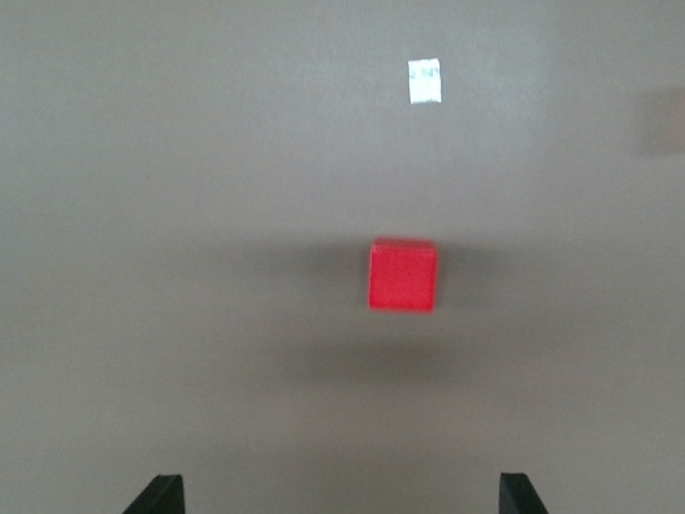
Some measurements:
[request] How far does the point at (656,208) lie from the point of view of this shot? Use inches.
[reply] About 16.1 inches.
[request] What's the distance from my viewpoint to the point at (376,177)? Use inches.
[reply] About 16.9 inches.
[request] How far away does the point at (338,341) sit from the point where this was shot? Use inches.
[reply] About 18.0 inches.
